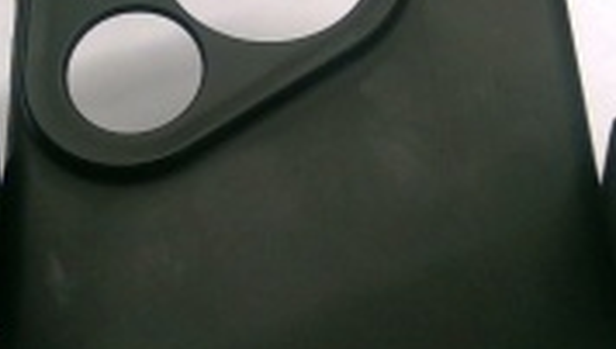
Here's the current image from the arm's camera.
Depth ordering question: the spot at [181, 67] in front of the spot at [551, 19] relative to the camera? no
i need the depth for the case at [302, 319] 78 millimeters
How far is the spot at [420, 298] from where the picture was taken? 80 millimeters
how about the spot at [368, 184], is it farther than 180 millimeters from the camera no
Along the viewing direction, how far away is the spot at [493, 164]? 86 millimeters
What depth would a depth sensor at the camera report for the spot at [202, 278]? 78 millimeters
